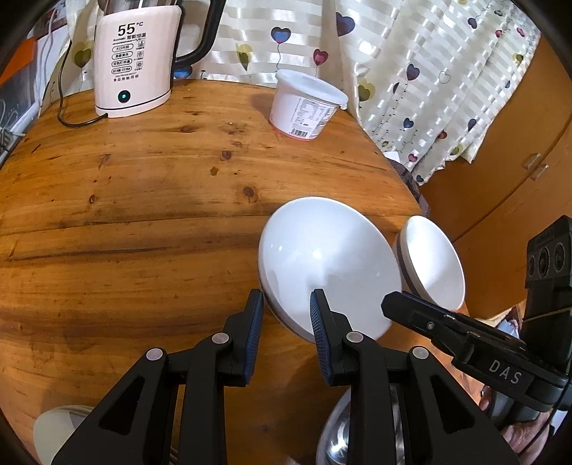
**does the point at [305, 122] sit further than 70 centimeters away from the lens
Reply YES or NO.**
NO.

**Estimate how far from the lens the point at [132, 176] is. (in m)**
About 0.188 meters.

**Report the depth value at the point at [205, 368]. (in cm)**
About 6.1 centimeters.

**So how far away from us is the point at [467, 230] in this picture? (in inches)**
About 27.6 inches.

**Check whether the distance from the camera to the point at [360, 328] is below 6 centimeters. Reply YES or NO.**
NO.

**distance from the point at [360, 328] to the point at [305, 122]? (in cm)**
About 28.3 centimeters.

